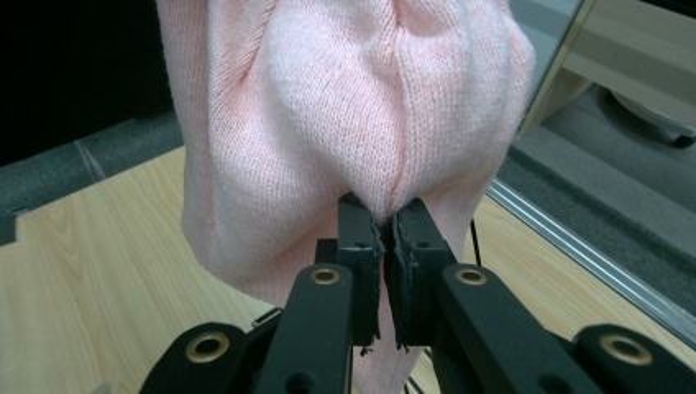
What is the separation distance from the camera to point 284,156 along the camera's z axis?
0.342ft

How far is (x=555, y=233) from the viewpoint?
1.16 m

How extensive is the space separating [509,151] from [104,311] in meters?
1.40

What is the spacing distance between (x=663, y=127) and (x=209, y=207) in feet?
6.08

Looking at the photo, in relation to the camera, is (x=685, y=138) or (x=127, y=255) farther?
(x=685, y=138)

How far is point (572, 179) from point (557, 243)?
313mm

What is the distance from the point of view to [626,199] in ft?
4.10

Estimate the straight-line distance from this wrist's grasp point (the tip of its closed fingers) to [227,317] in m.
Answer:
0.32

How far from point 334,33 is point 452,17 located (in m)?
0.03

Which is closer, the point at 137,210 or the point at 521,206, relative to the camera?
the point at 137,210

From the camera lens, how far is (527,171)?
1.34 metres

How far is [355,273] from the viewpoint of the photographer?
0.257 feet

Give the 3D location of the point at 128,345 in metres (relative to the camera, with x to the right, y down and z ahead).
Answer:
(-0.221, 0.150, 0.358)

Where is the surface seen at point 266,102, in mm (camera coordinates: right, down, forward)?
(-24, -28, 106)

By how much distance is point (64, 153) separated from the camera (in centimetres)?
136.8

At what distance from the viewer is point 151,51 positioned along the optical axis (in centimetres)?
131.4

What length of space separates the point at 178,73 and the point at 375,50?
71 millimetres

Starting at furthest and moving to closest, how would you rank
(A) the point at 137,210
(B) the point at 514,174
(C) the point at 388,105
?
(B) the point at 514,174
(A) the point at 137,210
(C) the point at 388,105

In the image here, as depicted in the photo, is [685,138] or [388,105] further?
[685,138]

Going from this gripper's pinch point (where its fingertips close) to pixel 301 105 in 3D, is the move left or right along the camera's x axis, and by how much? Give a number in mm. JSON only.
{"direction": "left", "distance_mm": 21}

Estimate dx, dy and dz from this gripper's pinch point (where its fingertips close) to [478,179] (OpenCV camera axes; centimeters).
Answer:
(3.6, -1.2, 0.9)

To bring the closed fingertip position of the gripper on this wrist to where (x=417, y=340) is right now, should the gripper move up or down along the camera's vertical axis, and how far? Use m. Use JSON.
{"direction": "down", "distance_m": 0.026}

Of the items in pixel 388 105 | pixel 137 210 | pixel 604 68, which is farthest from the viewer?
pixel 604 68

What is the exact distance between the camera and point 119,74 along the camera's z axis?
1.30 m

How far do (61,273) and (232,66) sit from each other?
43.7 centimetres

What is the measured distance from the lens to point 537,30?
1.19m

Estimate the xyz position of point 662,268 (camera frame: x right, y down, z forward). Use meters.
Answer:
(0.966, 0.220, 1.086)
